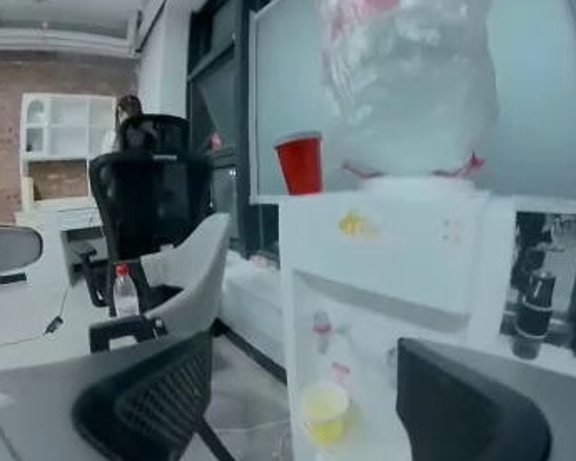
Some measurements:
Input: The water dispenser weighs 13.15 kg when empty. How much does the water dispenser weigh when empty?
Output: It weighs 13.15 kg when empty.
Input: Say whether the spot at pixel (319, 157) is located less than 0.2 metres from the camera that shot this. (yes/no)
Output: no
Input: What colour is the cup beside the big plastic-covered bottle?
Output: It is red.
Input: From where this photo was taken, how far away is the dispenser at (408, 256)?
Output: 0.23 metres
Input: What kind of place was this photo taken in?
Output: It looks like an office, with desks and chairs.
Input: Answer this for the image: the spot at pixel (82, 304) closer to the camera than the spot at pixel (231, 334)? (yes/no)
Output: no
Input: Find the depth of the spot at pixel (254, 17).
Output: 1.33 metres
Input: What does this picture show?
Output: A white water dispenser with a plastic-covered bottle on top and cups on it stands by a window, with office chairs and a white shelf unit to the left and two dark gripper fingers at the bottom.
